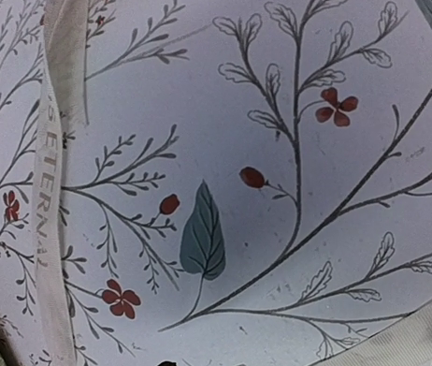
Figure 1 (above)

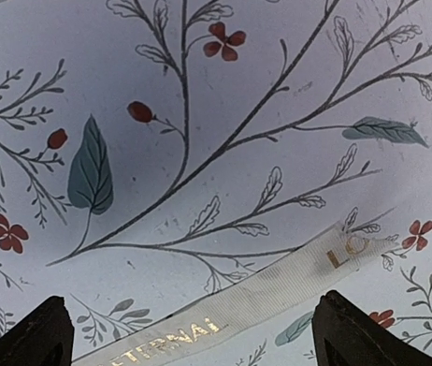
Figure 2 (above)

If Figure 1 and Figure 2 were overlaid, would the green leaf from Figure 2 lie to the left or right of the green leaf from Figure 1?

left

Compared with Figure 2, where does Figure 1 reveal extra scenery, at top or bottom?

top

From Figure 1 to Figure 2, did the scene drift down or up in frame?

up

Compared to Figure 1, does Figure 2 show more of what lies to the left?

no

